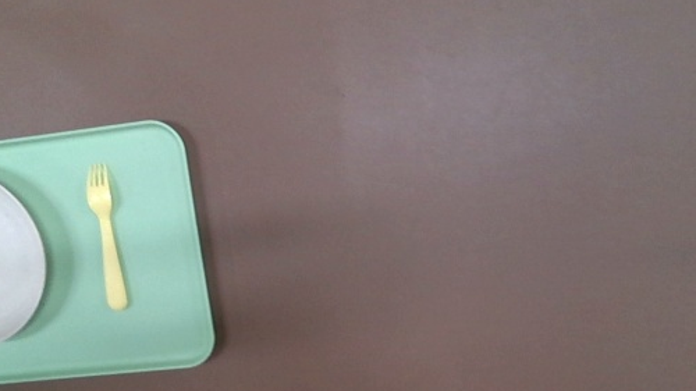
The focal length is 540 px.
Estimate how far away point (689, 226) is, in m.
0.535
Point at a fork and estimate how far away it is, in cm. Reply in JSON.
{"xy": [99, 196], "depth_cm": 56.5}
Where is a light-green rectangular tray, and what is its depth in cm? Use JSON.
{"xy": [74, 337], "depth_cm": 59.8}
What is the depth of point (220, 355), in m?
0.596
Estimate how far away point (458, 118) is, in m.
0.533
